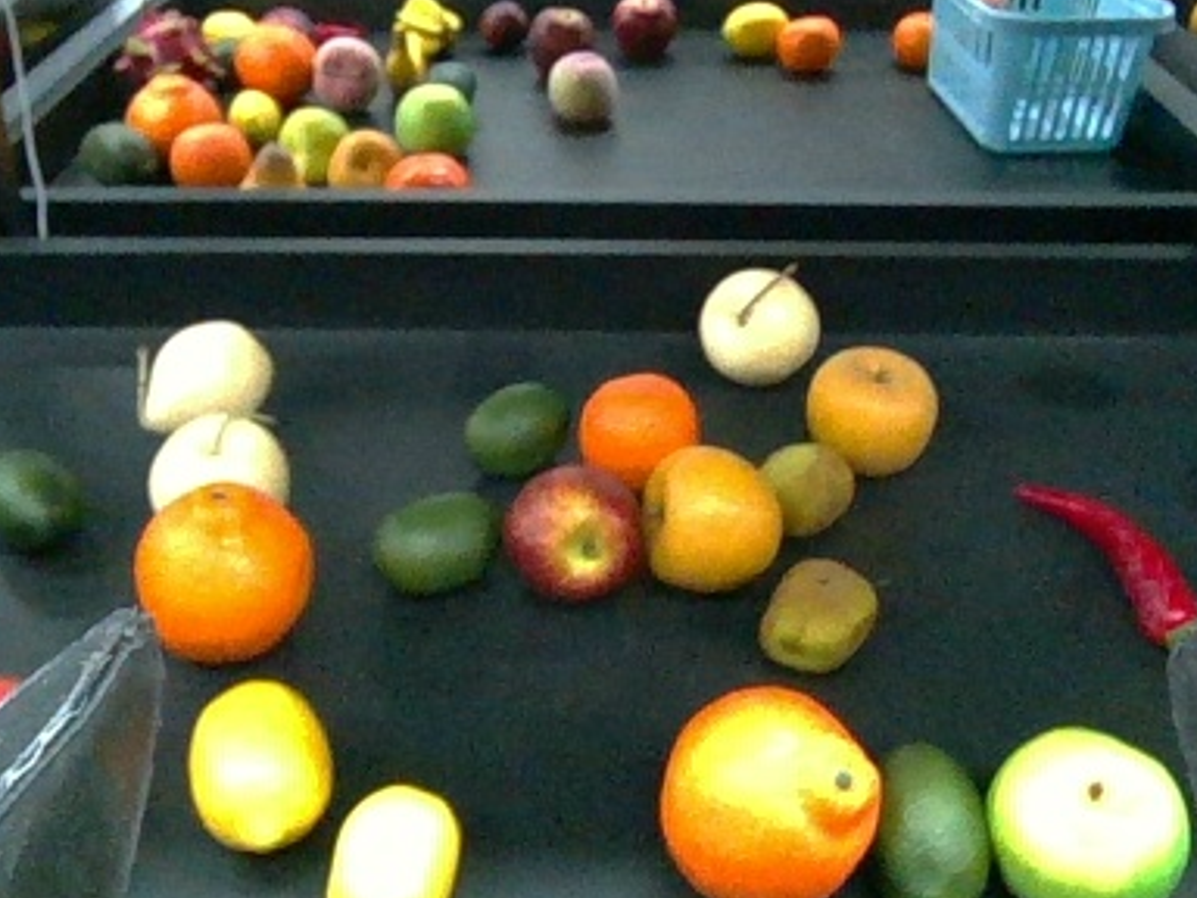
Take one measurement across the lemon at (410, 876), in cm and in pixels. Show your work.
Physical size ≈ 5.4 cm
Edge pixels: (333, 859), (454, 886)
Apparent size = √((454 - 333)² + (886 - 859)²) = 124 px
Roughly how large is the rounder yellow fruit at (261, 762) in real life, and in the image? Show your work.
Physical size ≈ 8.1 cm
Edge pixels: (261, 681), (261, 855)
Apparent size = 855 - 681 = 174 px
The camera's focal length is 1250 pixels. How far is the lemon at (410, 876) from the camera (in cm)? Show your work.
Distance = focal length · physical size / apparent size = 1250 · 5.4 / 124 = 54.4 cm
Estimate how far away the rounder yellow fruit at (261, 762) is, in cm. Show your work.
Distance = focal length · physical size / apparent size = 1250 · 8.1 / 174 = 58.2 cm
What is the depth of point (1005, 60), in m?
1.273
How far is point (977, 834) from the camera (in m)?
0.540
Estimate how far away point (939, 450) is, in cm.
84.7
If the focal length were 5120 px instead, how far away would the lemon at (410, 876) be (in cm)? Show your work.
Distance = focal length · physical size / apparent size = 5120 · 5.4 / 124 = 223.0 cm
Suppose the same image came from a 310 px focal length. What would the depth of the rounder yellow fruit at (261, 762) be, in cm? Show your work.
Distance = focal length · physical size / apparent size = 310 · 8.1 / 174 = 14.4 cm
